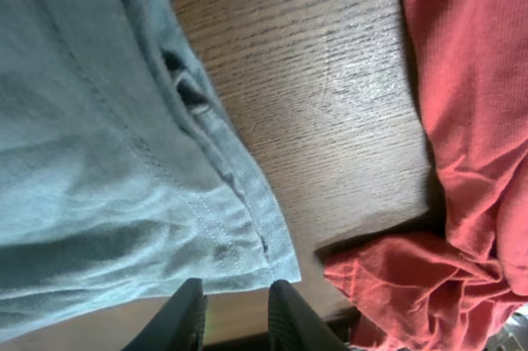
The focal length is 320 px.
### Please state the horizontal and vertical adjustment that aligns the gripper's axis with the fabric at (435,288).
Right by 4.4 in; down by 2.4 in.

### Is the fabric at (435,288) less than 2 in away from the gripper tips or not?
No.

